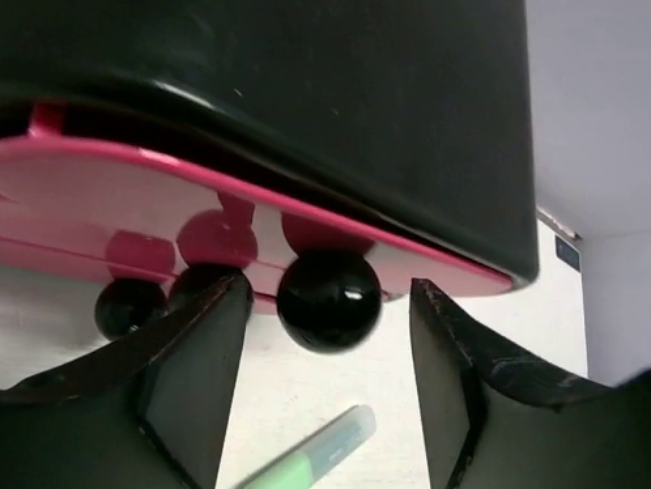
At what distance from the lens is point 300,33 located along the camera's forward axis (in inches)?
4.29

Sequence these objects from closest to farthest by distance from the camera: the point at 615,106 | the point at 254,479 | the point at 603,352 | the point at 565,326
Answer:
the point at 254,479, the point at 615,106, the point at 565,326, the point at 603,352

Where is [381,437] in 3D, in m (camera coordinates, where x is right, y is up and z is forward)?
(0.043, -0.147, 0.393)

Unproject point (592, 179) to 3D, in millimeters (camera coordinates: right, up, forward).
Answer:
(338, 82, 631)

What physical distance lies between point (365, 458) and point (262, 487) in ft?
0.353

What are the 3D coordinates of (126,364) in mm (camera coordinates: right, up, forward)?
(-32, -19, 85)

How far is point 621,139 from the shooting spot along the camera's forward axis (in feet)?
1.740

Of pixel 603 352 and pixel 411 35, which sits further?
pixel 603 352

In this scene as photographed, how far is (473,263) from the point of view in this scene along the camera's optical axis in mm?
160

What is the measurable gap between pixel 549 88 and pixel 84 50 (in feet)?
1.538

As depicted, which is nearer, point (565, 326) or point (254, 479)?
point (254, 479)

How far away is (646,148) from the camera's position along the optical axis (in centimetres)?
53.9

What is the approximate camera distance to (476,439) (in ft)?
0.231

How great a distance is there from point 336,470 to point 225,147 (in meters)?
0.314

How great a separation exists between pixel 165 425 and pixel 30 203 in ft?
0.202

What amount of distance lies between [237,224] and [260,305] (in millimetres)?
146

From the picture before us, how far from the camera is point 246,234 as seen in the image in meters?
0.134

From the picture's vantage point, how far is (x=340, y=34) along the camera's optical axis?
0.390ft

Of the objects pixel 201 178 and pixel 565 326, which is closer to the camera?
pixel 201 178

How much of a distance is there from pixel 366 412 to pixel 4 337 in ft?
0.792

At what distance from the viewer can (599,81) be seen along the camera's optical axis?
441mm

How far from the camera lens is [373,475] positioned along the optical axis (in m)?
0.380

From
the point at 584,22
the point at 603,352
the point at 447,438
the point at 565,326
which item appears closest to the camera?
the point at 447,438
